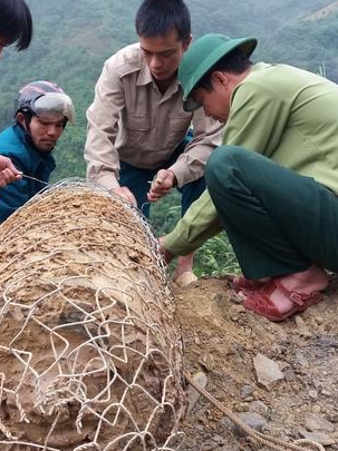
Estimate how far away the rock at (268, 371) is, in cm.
216.0
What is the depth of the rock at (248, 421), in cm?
189.4
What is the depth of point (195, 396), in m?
1.987
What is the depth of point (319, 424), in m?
1.919
